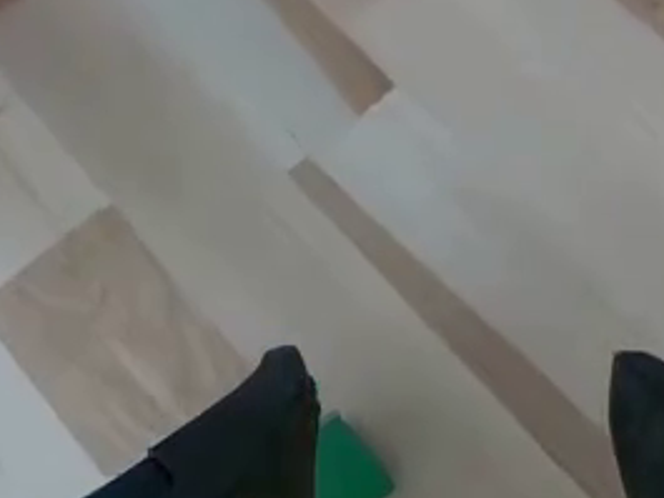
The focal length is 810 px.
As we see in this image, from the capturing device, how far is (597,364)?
0.717 ft

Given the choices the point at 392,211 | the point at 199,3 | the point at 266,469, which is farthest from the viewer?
the point at 199,3

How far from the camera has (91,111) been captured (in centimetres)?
24.6

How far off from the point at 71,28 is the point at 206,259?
0.087 meters

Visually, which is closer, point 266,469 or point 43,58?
point 266,469

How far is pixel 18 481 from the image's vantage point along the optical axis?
0.699ft

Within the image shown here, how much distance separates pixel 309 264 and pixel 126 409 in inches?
2.45

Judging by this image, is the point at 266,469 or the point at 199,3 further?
the point at 199,3

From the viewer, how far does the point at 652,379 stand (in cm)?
9.2

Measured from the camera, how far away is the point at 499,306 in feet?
0.735

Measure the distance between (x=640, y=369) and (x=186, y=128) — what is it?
174 millimetres

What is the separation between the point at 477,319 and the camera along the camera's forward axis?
22.3cm

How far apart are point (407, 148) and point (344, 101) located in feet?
0.080

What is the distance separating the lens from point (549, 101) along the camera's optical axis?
0.800 feet

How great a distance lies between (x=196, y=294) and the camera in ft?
0.747

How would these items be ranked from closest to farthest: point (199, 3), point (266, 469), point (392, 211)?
point (266, 469), point (392, 211), point (199, 3)

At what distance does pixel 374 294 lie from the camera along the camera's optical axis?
0.226 meters

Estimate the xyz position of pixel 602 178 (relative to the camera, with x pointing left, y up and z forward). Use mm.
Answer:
(-80, 21, 235)

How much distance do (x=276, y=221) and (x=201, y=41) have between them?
0.209 feet

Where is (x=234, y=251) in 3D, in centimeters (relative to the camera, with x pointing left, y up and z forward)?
(2.7, -0.1, 23.1)

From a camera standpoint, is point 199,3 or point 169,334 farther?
point 199,3

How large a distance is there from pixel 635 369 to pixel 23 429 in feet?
0.559

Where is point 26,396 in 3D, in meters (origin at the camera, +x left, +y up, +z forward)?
(0.080, -0.039, 0.220)
